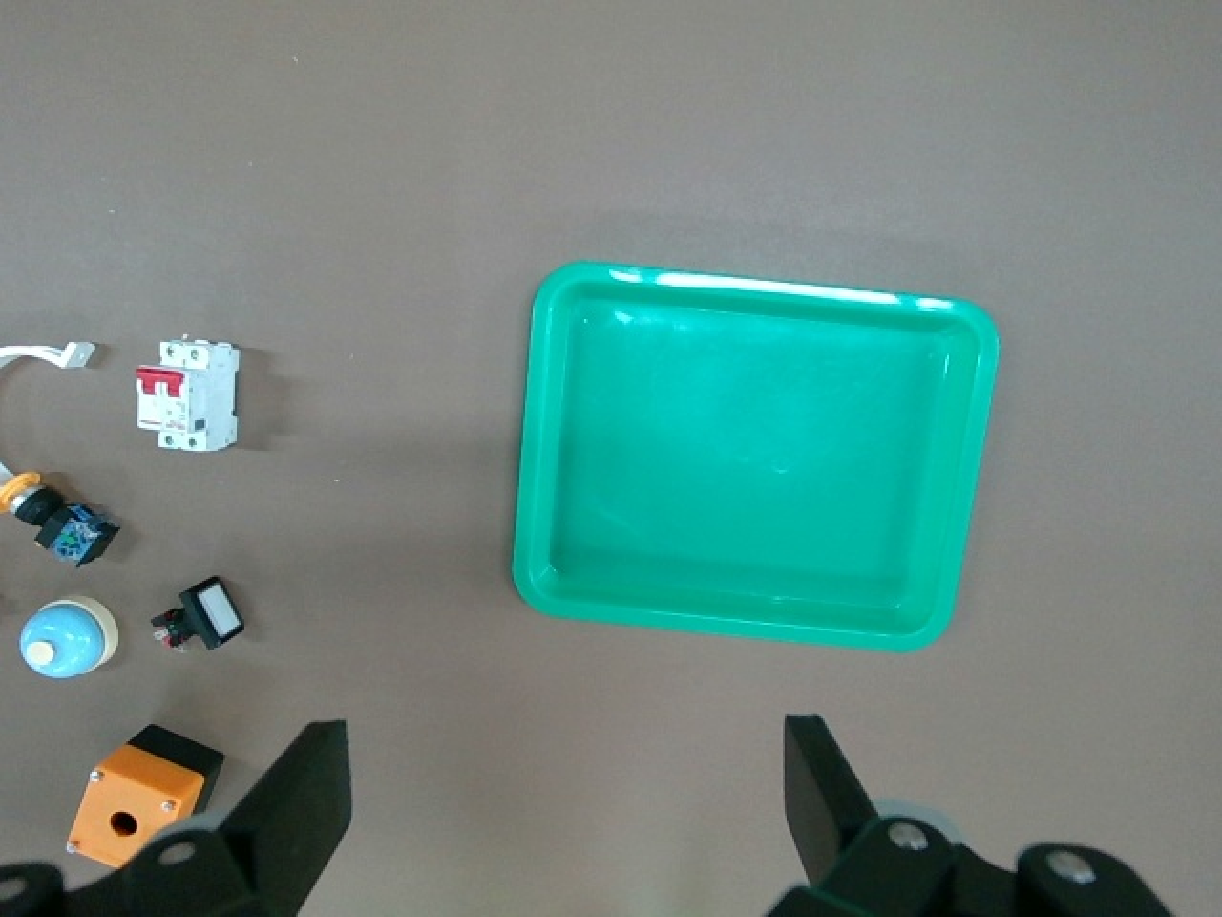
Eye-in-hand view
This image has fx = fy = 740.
Suppose two grippers wait at opposite side edges of the image. Which one, left or right, has the shorter reach to the white breaker?
Left.
If a lidar swept both from the same distance, which of the green tray at pixel (753,449) or the white breaker would it hit with fewer beams?
The white breaker.
On a crowded shelf, which would be harder to squeeze into a gap, the green tray at pixel (753,449) or the white breaker?
The green tray.
